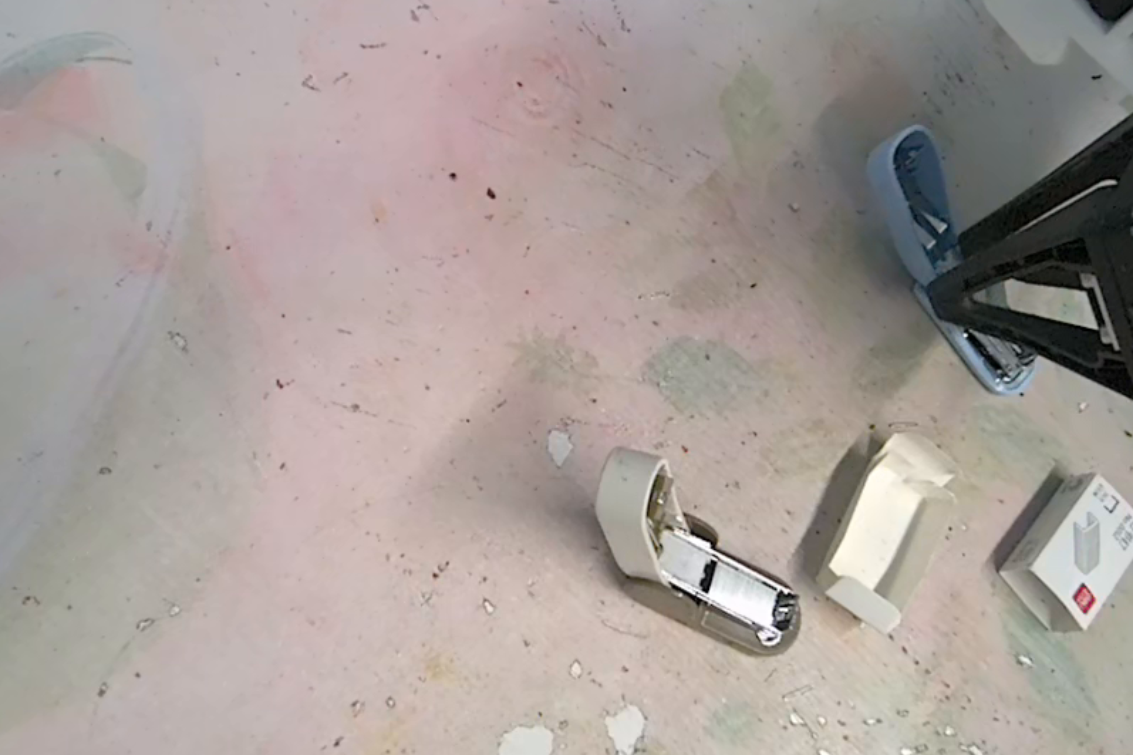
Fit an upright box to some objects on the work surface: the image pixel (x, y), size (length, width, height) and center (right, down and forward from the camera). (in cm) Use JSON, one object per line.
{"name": "cream plastic part", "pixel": [626, 496], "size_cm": [3.7, 1.5, 6.2], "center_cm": [1.8, 4.7, 31.1]}

